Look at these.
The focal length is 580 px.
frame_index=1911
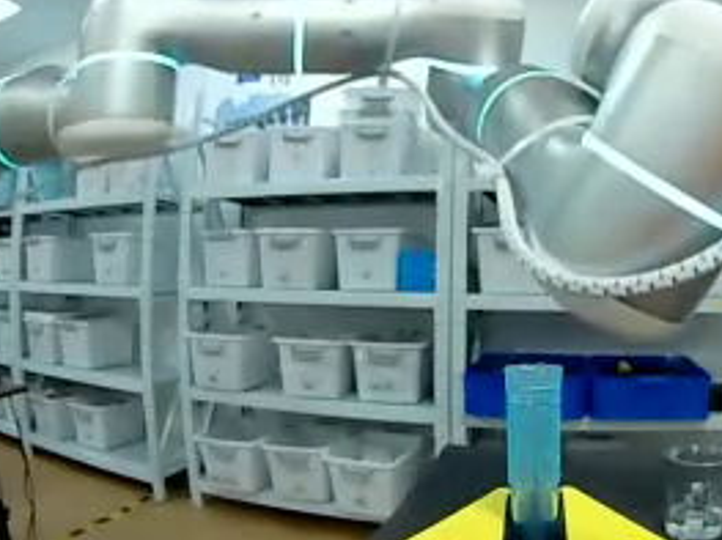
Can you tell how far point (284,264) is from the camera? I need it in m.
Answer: 2.30
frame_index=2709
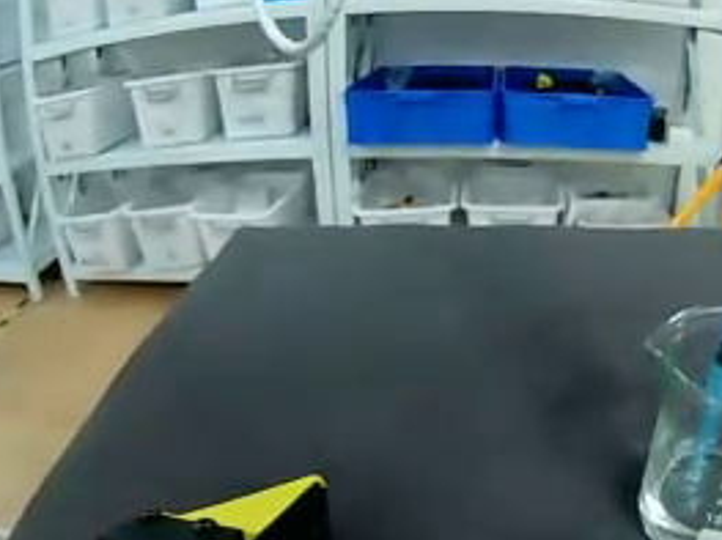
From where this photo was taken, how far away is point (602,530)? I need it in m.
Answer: 0.19
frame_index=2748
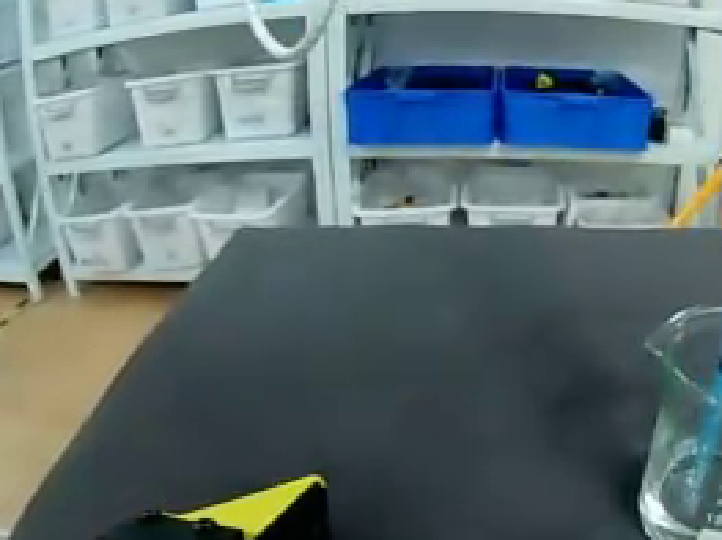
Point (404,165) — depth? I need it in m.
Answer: 1.95
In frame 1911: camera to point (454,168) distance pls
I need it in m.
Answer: 2.03
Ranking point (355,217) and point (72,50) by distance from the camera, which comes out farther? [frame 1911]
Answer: point (72,50)
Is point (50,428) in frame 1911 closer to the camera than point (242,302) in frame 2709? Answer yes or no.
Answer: No.
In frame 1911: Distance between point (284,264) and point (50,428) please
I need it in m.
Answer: 1.85
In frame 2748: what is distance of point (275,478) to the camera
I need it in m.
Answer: 0.24
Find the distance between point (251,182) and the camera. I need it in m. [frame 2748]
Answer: 2.04
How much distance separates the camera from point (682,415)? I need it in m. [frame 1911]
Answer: 1.66
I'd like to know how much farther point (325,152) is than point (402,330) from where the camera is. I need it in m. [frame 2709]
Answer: 1.37
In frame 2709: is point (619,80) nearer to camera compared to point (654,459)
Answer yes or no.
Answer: No.
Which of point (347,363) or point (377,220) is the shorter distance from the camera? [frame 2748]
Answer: point (347,363)
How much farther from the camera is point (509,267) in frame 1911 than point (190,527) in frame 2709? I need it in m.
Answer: 1.90
